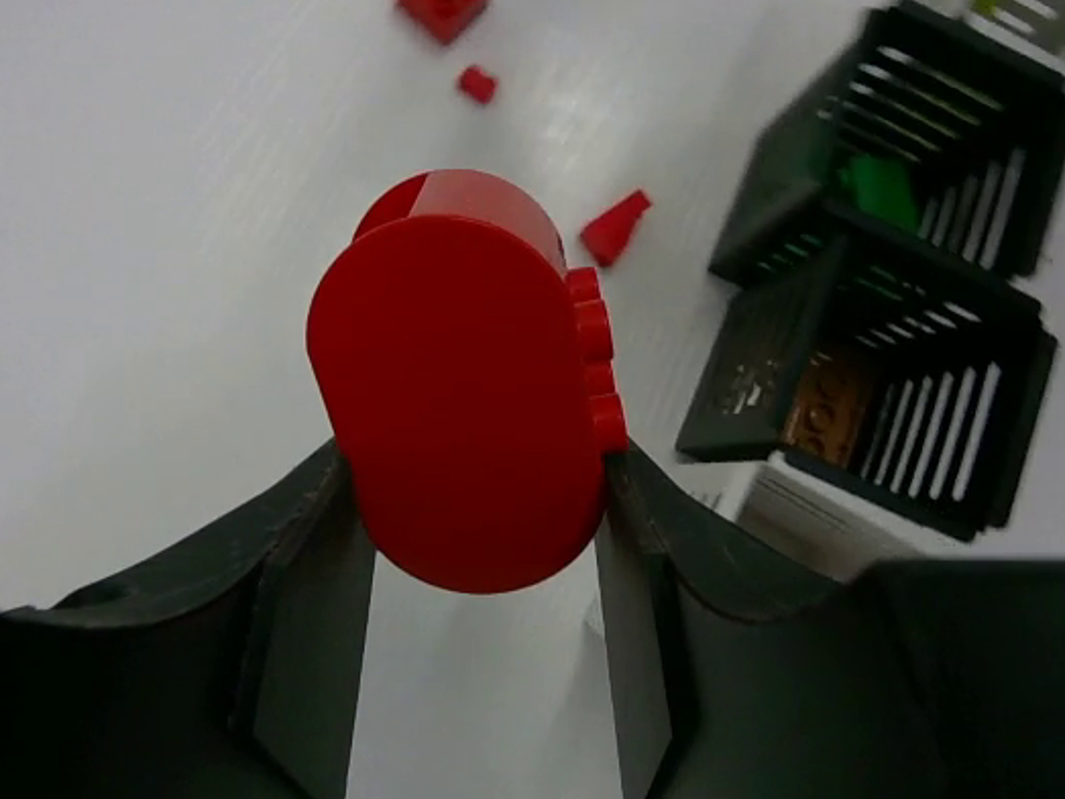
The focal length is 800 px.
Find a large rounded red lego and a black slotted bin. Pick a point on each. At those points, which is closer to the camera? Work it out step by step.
Large rounded red lego: at (459, 349), depth ≈ 11.7 cm
Black slotted bin: at (892, 369), depth ≈ 34.3 cm
Comparison: 11.7 < 34.3
Closer to the camera: large rounded red lego
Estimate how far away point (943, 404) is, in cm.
29.9
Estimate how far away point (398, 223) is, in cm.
10.8
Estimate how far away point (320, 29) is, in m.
0.357
